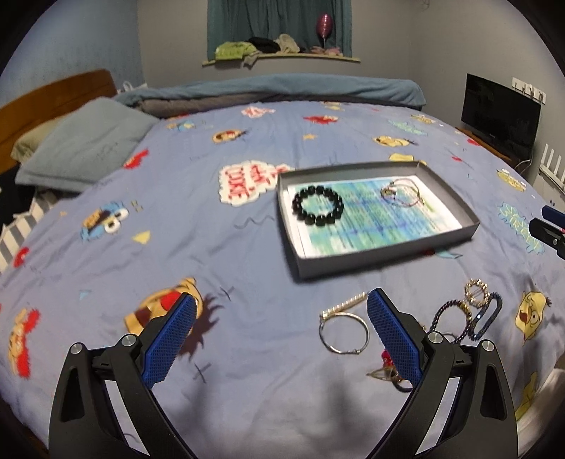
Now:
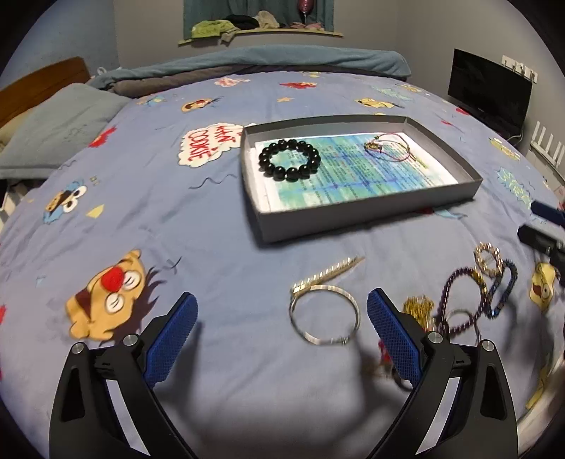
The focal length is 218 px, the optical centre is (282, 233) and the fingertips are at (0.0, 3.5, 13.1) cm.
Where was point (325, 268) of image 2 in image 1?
[345, 299]
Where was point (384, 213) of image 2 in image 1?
[394, 255]
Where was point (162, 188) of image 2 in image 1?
[207, 223]
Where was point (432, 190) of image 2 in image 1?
[434, 236]
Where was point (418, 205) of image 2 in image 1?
[422, 247]
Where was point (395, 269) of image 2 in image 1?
[398, 302]
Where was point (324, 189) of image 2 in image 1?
[346, 234]
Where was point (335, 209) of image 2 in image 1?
[355, 254]
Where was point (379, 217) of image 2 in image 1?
[390, 259]
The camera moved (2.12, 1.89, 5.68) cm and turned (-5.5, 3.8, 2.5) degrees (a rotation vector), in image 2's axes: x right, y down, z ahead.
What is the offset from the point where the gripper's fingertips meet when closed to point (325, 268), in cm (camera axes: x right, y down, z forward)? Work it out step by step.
Match in image 1: (345, 299)
Lens distortion: small
With the camera's turn undone = (345, 299) rotated by (5.5, -3.8, -2.5) degrees = (331, 273)
Shift in x = 331 - 325 = 6 px, too small to triangulate
Depth ≈ 16.7 cm
Right of the camera = (x - centre x) * depth / focal length = (325 - 282) * 16.7 / 218 = 3.3 cm
Down from the camera = (y - centre y) * depth / focal length = (268 - 233) * 16.7 / 218 = 2.7 cm
Offset = (right, down, depth) - fingertips = (3.3, 2.7, 16.7) - (0.0, 3.5, 13.1) = (3.3, -0.8, 3.6) cm
Between the fingers? no
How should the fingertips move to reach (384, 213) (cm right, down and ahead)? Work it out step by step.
Match in image 1: (394, 255)
Lens distortion: too large to triangulate
Depth ≈ 19.0 cm
Right of the camera ≈ 9.7 cm
Down from the camera ≈ -1.9 cm
Offset = (right, down, depth) - fingertips = (9.7, -1.9, 19.0) - (0.0, 3.5, 13.1) = (9.7, -5.4, 5.9) cm
Between the fingers? no
